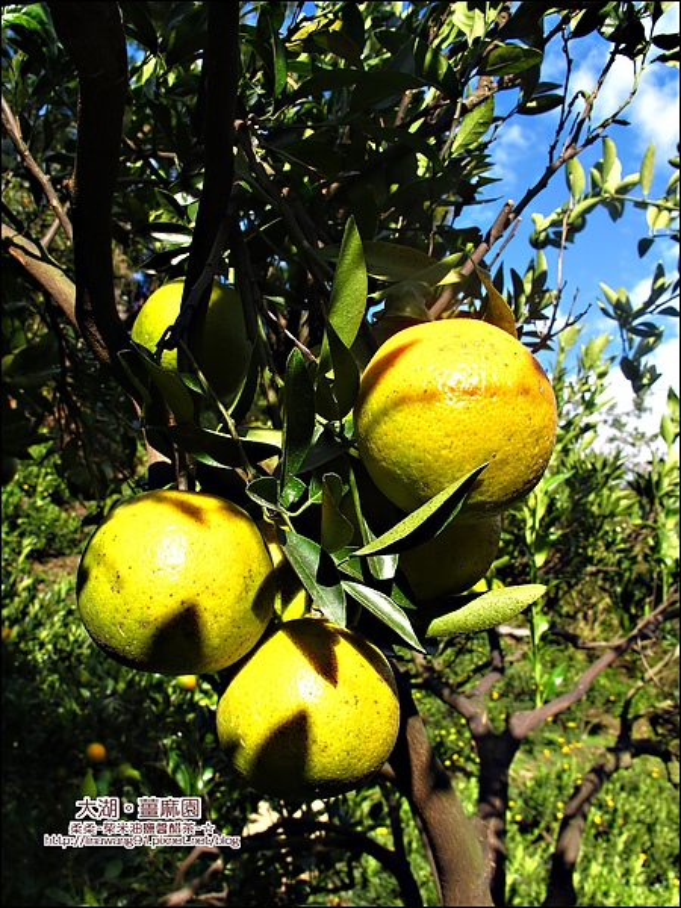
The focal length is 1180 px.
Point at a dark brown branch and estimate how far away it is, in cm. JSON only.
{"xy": [586, 678], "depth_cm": 118.1}
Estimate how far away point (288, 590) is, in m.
0.590
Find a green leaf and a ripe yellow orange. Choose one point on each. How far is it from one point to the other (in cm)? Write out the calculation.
Green leaf: pixel (297, 416), depth ~ 51.5 cm
Ripe yellow orange: pixel (454, 415), depth ~ 51.0 cm
Offset across the image ~ 6.8 cm
Depth offset = 51.5 - 51.0 = 0.5 cm
Distance = sqrt(offset across the image**2 + depth offset**2) = sqrt(6.8**2 + 0.5**2) = 6.8 cm
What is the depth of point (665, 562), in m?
1.216
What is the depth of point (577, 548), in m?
1.493
